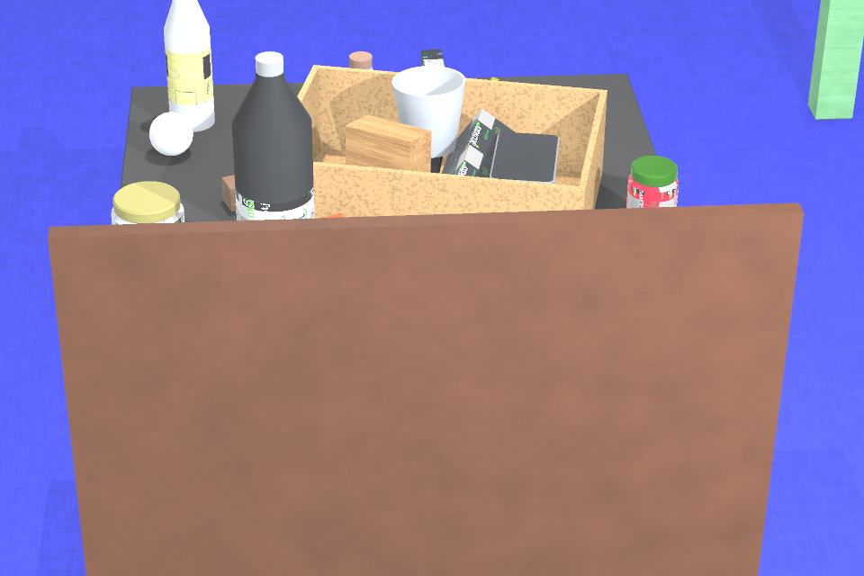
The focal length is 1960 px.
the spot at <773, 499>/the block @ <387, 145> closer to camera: block @ <387, 145>
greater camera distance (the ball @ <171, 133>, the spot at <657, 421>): ball @ <171, 133>
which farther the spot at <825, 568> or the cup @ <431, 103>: spot at <825, 568>
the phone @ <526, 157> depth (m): 2.4
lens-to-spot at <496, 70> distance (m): 4.5
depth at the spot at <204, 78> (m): 2.6
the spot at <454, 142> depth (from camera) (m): 2.5
